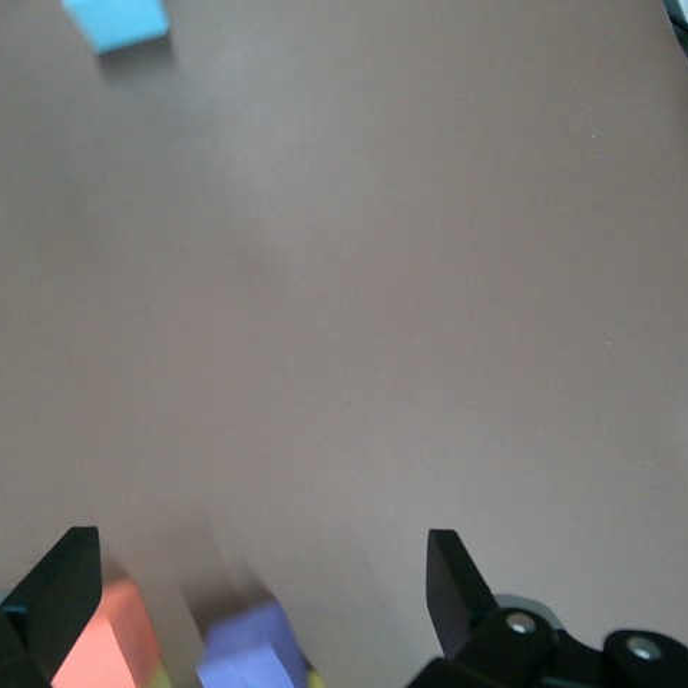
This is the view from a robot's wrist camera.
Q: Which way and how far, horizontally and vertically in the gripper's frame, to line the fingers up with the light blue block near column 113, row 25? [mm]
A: It's 128mm to the left and 282mm up in the gripper's frame.
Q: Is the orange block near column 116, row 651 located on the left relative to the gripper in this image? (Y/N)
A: Y
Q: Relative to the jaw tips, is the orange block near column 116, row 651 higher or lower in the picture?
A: In the picture, the orange block near column 116, row 651 appears lower than the jaw tips.
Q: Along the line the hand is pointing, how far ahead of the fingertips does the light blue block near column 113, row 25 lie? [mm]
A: That'd be 273mm.
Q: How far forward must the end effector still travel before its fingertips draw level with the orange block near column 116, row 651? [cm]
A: Looks like 20.5cm.
